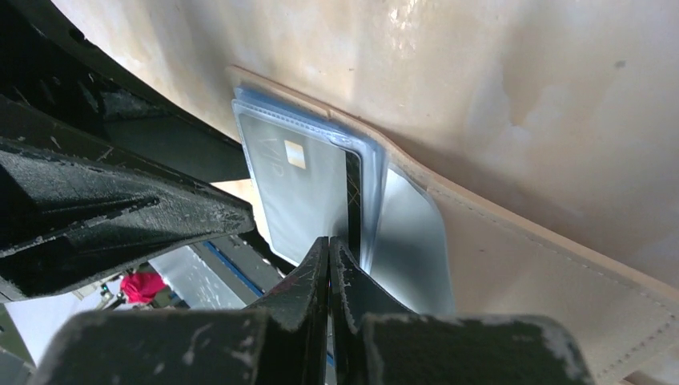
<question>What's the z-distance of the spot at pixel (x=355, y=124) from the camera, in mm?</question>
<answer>Around 109 mm.</answer>
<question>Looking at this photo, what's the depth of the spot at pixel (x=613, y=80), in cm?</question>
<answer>It's roughly 6.1 cm from the lens.</answer>
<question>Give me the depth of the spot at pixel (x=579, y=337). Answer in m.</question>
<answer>0.093 m from the camera.</answer>
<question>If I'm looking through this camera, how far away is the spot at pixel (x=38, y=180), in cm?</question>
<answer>Around 10.3 cm.</answer>
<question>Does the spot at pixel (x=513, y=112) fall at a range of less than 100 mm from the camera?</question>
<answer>Yes</answer>
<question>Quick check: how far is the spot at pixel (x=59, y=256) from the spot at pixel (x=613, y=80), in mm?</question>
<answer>Around 167 mm, point to point.</answer>
